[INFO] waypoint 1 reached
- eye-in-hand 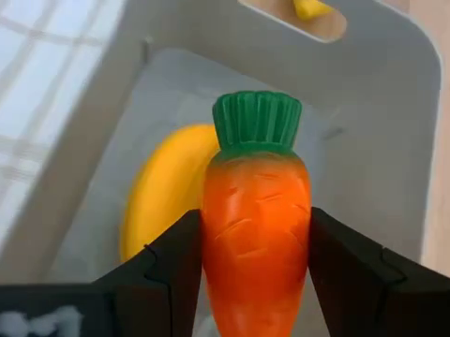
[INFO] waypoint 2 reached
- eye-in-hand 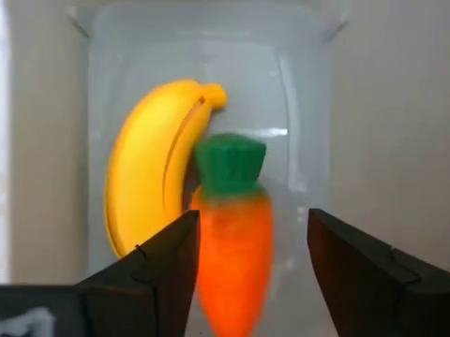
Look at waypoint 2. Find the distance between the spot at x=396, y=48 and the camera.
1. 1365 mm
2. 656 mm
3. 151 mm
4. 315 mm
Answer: 3. 151 mm
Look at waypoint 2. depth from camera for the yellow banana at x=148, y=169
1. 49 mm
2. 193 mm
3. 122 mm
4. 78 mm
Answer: 3. 122 mm
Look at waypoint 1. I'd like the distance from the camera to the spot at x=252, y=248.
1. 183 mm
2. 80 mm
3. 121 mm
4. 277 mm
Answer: 2. 80 mm
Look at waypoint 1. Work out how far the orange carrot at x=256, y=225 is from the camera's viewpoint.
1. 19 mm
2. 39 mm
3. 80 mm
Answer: 3. 80 mm
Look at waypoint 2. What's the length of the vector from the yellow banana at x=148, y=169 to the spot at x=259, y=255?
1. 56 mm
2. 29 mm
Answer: 1. 56 mm
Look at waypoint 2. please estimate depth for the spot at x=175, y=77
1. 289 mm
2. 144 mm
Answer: 2. 144 mm
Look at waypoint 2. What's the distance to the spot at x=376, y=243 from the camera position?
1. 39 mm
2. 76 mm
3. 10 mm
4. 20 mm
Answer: 2. 76 mm
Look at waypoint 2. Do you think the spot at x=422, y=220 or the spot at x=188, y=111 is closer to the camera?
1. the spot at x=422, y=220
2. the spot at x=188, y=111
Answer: 2. the spot at x=188, y=111
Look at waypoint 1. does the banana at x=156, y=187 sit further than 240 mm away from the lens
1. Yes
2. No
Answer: 2. No
